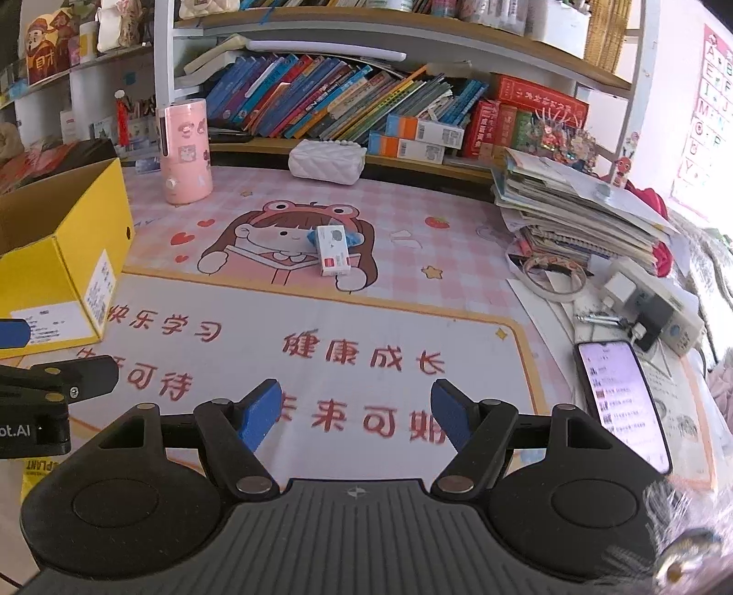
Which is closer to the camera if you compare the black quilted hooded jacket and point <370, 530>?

not in frame

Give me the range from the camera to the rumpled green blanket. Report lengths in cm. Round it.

no rumpled green blanket in view

